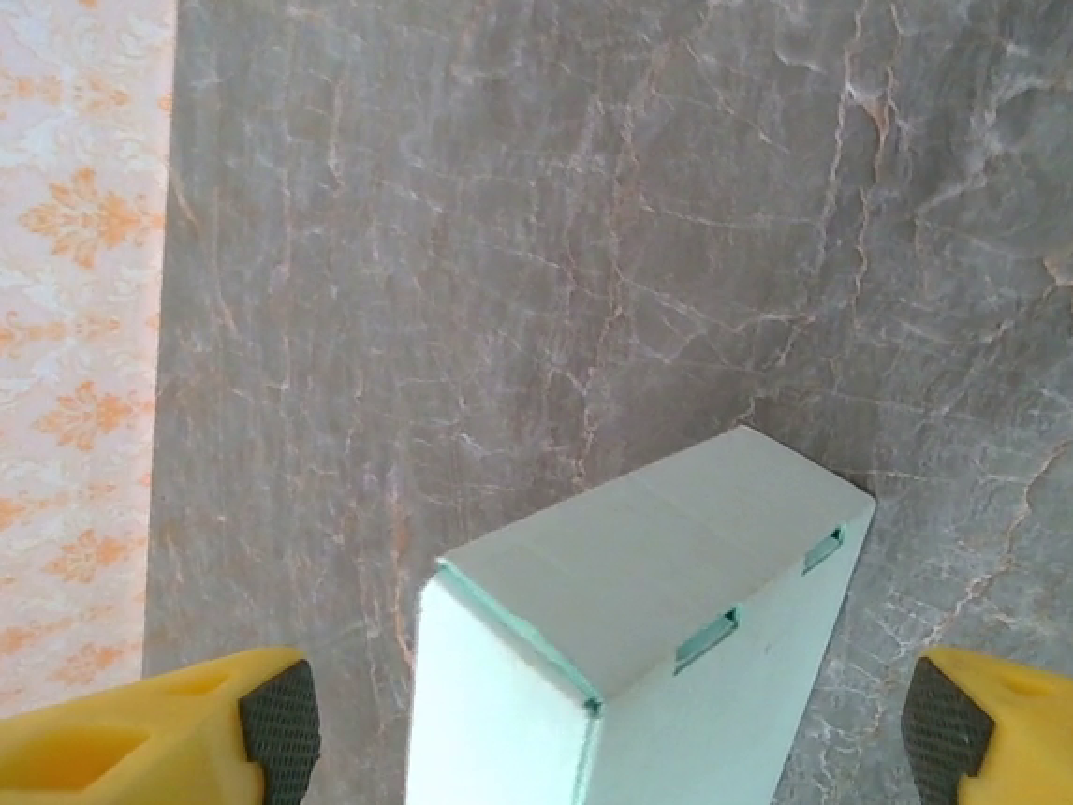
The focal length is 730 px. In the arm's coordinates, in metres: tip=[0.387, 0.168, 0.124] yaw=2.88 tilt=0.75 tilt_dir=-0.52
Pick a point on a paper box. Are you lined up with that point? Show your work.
Paper box: pixel (622, 646)
Where the gripper would land if lowered vertically: (915, 462)
Error right in the picture ≈ -0.011 m
Error up in the picture ≈ -0.008 m
Picture right, in the arm's axes = (cos(yaw), sin(yaw)) = (cos(2.88), sin(2.88)) = (-0.966, 0.259)
Picture up, in the arm's axes = (-sin(yaw), cos(yaw)) = (-0.259, -0.966)
Move = error right × picture right + error up × picture up = -0.011 × (-0.966, 0.259) + (-0.008) × (-0.259, -0.966) = (0.013, 0.005) m
New position = tip + move = (0.387, 0.168) + (0.013, 0.005) = (0.400, 0.173) m
Distance to move = √(0.013² + 0.005²) = 0.014 m
Lined up (within 0.02 m)? 0.014 < 0.02, so yes
